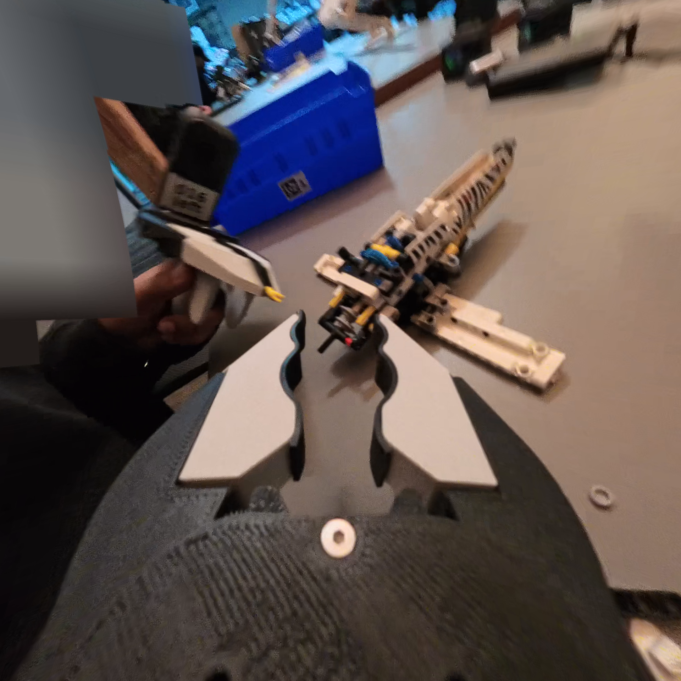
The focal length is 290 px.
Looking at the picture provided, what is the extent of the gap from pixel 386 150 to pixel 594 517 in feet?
1.636

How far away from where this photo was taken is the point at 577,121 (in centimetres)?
30.5

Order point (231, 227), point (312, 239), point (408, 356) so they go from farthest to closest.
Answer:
point (231, 227), point (312, 239), point (408, 356)

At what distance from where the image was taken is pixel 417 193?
339mm

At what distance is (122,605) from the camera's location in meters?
0.042

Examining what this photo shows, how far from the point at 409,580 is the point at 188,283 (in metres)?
0.218

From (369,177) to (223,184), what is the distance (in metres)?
0.234

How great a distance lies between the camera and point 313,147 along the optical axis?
0.380 meters

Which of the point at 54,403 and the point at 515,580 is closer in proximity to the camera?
the point at 515,580

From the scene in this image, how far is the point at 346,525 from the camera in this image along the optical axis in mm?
52

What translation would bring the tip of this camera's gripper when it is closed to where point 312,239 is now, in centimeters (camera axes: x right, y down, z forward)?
(-3.6, -11.6, 21.5)

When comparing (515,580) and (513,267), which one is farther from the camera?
(513,267)

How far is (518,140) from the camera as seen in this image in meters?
0.327

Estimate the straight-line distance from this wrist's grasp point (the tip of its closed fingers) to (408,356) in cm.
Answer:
6.0

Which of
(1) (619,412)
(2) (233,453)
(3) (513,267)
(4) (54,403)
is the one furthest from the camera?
(4) (54,403)

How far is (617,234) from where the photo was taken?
20.6 cm

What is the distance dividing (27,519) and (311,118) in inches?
17.72

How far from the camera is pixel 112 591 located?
0.153ft

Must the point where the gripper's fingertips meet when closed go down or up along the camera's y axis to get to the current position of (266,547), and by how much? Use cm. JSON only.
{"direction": "down", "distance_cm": 5.0}

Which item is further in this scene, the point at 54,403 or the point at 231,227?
the point at 231,227

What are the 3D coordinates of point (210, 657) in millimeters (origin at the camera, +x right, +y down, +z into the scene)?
(-17, 42, 38)

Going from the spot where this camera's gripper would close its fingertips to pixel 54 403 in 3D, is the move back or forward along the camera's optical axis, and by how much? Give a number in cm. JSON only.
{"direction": "forward", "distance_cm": 9.9}

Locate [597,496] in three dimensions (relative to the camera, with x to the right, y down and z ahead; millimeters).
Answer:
(116, 70, 129)

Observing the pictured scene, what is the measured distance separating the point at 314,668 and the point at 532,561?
0.130 feet

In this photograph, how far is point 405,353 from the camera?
103 millimetres

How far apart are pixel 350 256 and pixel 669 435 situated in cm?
19.7

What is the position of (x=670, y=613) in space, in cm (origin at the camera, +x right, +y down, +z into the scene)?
(11.5, 9.5, 10.0)
